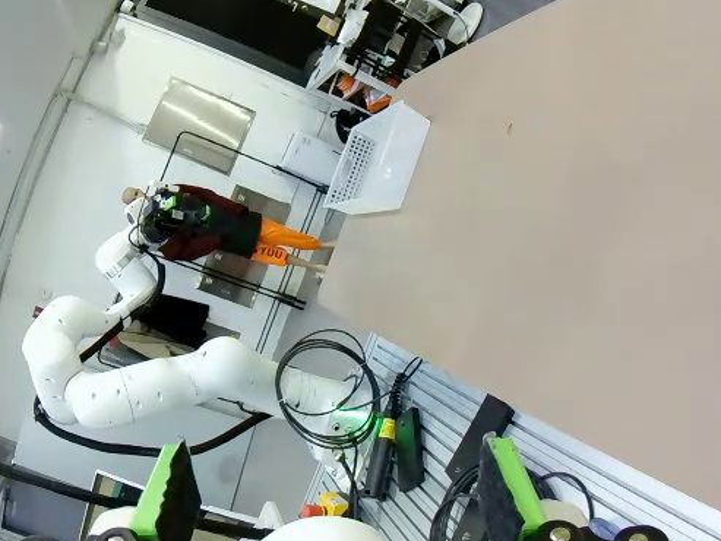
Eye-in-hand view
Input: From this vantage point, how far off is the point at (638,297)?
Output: 436 millimetres.
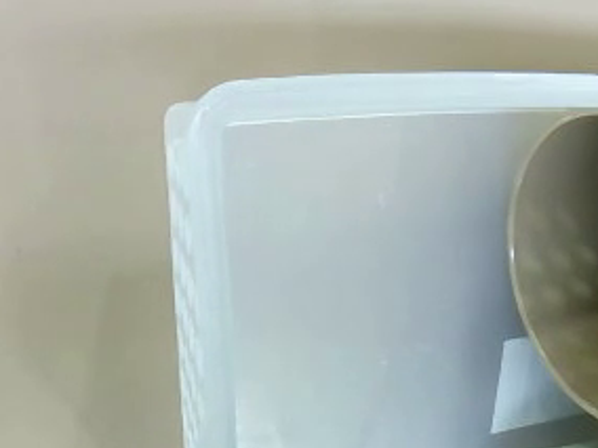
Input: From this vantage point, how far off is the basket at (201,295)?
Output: 152 millimetres.
